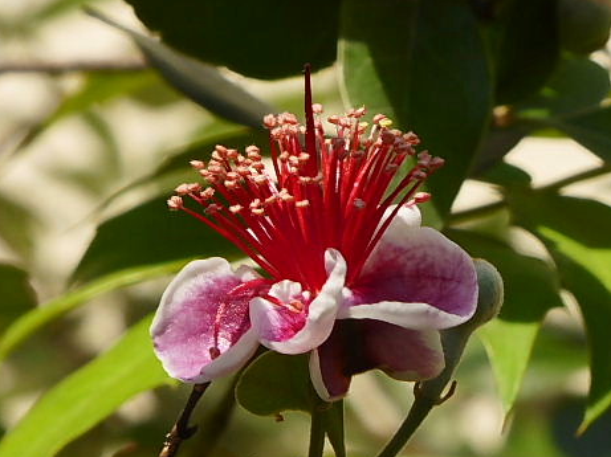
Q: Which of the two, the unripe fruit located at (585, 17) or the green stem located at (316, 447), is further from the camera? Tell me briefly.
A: The unripe fruit.
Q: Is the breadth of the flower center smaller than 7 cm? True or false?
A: True.
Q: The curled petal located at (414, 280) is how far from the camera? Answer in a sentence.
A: The depth is 25.6 cm.
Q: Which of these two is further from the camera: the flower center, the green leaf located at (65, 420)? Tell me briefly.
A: The green leaf.
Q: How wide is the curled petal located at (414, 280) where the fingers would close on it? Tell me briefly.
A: Just about 1.4 cm.
